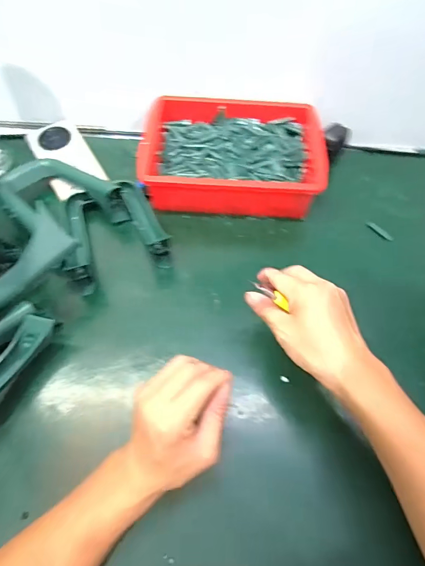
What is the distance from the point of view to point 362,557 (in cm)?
33.3

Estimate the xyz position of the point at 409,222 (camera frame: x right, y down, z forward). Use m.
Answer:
(0.285, -0.089, 0.507)

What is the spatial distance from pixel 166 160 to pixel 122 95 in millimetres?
213

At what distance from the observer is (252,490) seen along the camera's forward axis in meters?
0.354

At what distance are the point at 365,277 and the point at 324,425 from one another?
0.211 metres

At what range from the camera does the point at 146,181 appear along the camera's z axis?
1.549 feet

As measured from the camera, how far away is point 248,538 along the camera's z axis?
13.20 inches

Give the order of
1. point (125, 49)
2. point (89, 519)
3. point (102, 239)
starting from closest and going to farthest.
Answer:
point (89, 519), point (102, 239), point (125, 49)

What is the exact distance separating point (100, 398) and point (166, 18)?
0.663 m

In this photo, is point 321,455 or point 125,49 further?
point 125,49

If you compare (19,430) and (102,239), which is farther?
(102,239)

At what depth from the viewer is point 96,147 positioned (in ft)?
1.848

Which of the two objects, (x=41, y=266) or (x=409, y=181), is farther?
(x=409, y=181)

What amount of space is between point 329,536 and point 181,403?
0.627 feet

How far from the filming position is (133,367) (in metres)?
0.414

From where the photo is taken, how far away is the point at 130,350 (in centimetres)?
42.6

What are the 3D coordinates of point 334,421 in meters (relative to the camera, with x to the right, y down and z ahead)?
(0.127, 0.142, 0.378)

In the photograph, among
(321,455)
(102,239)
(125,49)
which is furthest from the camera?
(125,49)

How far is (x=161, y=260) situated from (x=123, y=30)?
0.463 m

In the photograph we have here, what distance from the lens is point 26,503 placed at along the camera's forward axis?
35.1 centimetres

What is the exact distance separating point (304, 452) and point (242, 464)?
0.065m

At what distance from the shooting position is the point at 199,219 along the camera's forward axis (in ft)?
1.694

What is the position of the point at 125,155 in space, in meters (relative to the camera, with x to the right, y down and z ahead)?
(-0.141, -0.207, 0.565)
